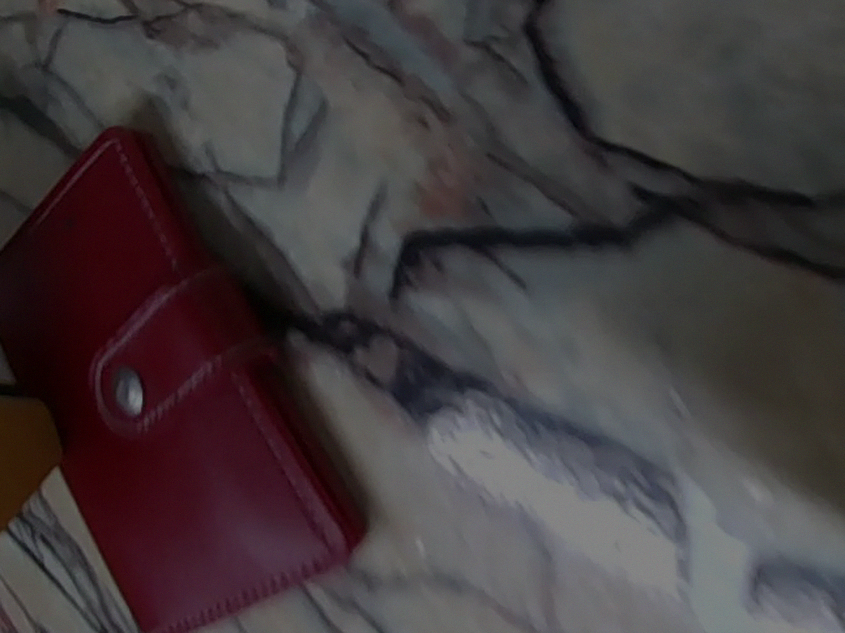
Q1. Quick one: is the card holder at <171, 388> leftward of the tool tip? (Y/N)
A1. Y

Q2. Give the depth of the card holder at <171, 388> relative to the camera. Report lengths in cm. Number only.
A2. 17

